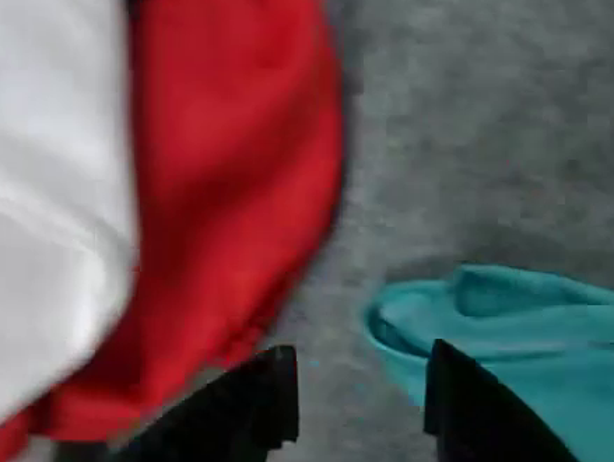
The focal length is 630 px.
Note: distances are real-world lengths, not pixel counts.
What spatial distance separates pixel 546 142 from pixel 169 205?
111 mm

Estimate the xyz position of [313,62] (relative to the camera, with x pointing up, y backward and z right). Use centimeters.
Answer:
(4.4, -16.9, 0.2)

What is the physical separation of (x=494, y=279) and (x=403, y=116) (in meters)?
0.06

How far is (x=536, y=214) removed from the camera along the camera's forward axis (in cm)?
19.5

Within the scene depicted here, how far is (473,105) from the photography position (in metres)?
0.19

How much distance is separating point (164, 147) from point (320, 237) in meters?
0.05

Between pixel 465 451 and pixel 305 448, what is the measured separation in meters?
0.13

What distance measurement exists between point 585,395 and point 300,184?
113 millimetres

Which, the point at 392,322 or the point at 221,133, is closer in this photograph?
the point at 221,133

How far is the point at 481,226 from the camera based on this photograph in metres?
0.20

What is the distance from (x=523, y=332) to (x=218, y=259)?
9.6cm

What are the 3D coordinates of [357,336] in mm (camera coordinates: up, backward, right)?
(-34, -206, 16)

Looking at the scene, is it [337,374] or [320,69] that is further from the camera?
[337,374]

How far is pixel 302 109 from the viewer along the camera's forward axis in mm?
172

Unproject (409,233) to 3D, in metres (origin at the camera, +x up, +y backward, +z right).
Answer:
(-0.001, -0.196, 0.032)

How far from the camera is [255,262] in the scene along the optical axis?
173mm

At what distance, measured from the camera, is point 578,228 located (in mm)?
196

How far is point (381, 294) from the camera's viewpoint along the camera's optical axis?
0.20 m

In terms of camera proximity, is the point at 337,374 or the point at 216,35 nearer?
the point at 216,35

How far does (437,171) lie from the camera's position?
0.627ft

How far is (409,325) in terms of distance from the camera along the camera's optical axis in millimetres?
197
